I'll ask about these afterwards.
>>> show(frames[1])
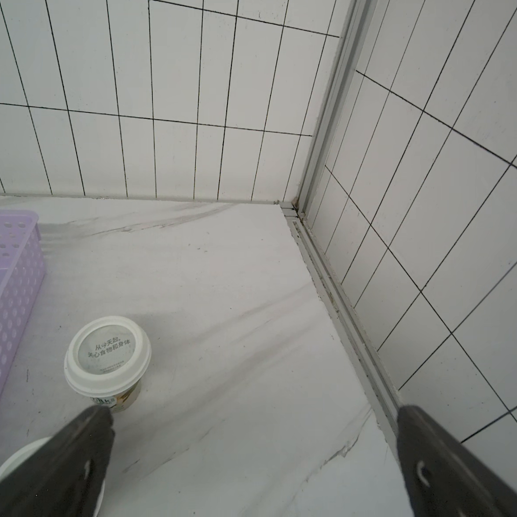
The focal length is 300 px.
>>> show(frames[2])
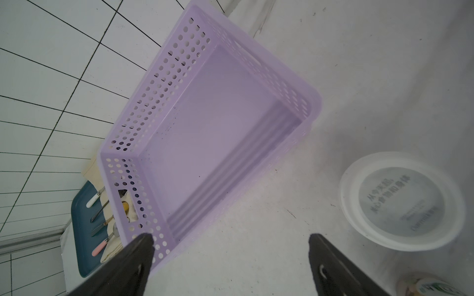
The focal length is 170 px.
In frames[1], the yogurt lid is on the left.
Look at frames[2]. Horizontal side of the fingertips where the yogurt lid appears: right
